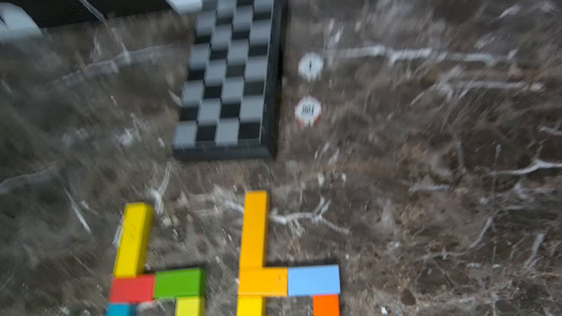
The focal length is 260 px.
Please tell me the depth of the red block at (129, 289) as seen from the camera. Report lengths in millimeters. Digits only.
322
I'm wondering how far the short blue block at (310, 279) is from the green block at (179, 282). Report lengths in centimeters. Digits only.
16
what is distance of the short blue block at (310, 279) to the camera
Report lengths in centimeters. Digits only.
29
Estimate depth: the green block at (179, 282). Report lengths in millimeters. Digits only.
315
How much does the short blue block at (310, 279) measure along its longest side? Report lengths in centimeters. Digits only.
6
